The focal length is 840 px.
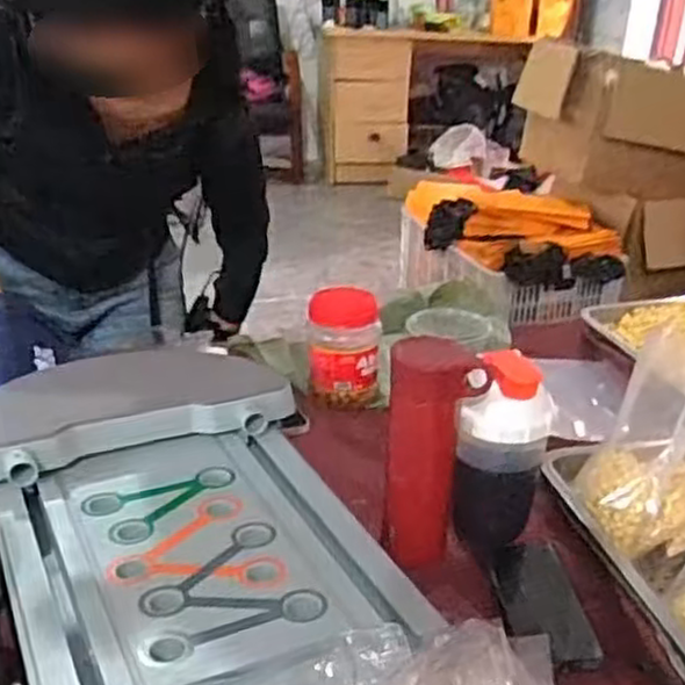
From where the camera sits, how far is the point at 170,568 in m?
0.701

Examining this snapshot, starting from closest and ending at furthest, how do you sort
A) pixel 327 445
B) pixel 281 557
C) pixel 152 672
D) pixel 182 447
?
pixel 152 672, pixel 281 557, pixel 182 447, pixel 327 445

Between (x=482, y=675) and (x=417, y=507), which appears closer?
(x=482, y=675)

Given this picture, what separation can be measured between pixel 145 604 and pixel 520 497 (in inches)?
14.72

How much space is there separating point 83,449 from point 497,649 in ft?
1.493

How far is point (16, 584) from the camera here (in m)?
0.677

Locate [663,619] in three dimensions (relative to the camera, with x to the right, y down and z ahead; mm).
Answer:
(278, 238, 680)

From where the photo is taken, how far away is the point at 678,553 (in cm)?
80.4

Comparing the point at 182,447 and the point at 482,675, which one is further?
the point at 182,447

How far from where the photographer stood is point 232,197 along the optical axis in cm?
134.3

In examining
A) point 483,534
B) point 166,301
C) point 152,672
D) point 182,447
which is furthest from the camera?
point 166,301

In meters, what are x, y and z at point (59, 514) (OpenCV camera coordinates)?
(-0.263, 0.163, 0.778)

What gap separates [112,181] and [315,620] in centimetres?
87.0

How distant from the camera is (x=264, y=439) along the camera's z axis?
35.66 inches

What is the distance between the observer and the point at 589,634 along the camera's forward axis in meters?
0.707

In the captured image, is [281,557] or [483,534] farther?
[483,534]

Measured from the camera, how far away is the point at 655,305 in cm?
138.6

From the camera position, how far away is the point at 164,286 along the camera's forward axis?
4.913 feet

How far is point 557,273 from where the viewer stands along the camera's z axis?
2.799 metres

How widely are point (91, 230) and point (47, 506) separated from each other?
2.135ft

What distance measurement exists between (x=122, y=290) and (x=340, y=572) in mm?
856

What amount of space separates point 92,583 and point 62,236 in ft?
2.568

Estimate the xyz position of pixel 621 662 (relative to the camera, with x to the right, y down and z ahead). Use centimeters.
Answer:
(24.1, 27.5, 67.5)
